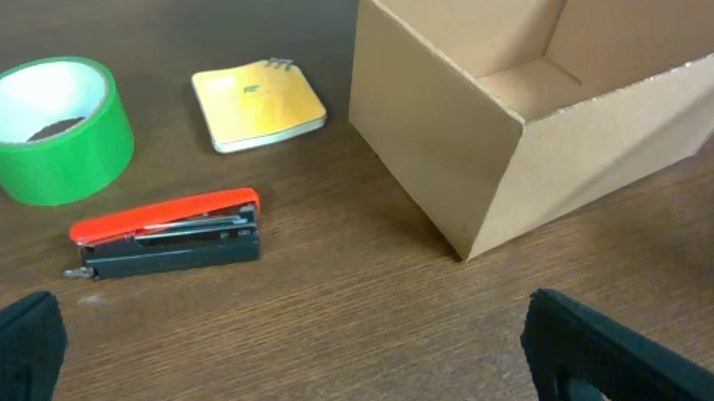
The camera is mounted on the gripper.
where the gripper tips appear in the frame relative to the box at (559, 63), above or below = below
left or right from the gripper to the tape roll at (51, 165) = left
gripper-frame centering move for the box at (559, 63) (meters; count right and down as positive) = [0.212, 0.036]
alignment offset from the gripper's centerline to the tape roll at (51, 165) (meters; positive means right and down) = [-0.141, 0.056]
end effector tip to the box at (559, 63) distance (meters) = 0.374
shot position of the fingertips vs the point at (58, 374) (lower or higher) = higher
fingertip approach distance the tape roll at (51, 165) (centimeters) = 16.6
